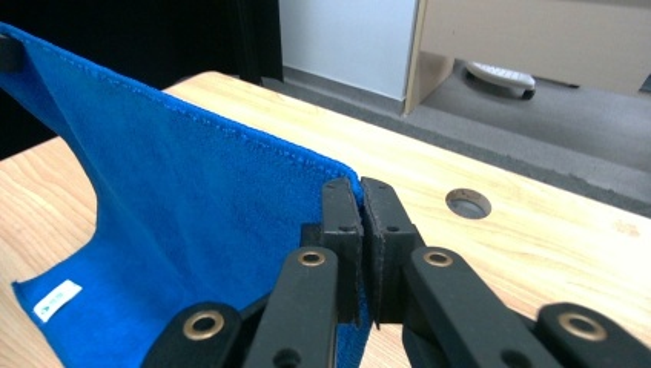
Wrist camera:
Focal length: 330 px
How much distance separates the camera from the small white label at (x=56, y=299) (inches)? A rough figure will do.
Relative to the camera, the small white label at (x=56, y=299) sits at a depth of 12 inches.
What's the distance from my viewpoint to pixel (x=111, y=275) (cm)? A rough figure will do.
Looking through the camera, pixel (x=111, y=275) is about 31 centimetres away.
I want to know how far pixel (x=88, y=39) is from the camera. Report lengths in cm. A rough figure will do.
The camera is separated from pixel (x=88, y=39) by 119 centimetres.
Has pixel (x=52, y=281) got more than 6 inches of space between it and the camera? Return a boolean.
true
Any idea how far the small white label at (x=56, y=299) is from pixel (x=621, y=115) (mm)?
A string stretched from the small white label at (x=56, y=299) to pixel (x=621, y=115) would measure 2143 millimetres.
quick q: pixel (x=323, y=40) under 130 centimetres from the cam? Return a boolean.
false
